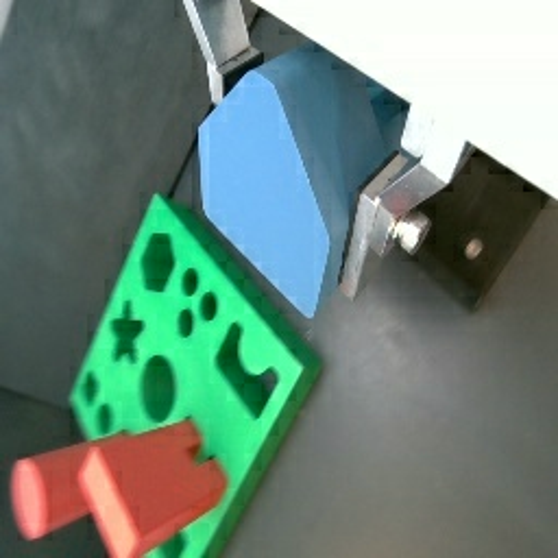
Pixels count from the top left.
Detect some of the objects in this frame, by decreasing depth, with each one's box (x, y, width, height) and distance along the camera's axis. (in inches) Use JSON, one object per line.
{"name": "green shape sorting board", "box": [70, 196, 250, 362], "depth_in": 14.1}
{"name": "red block", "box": [11, 442, 78, 99], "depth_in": 10.9}
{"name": "red block", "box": [78, 421, 149, 137], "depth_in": 9.6}

